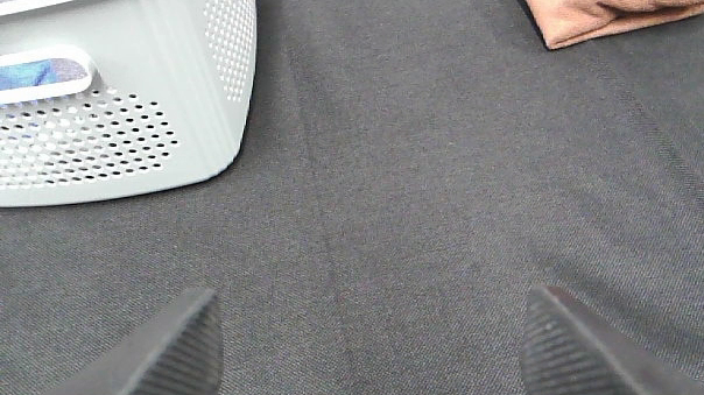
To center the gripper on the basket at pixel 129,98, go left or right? left
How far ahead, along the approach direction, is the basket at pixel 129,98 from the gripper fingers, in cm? 27.2
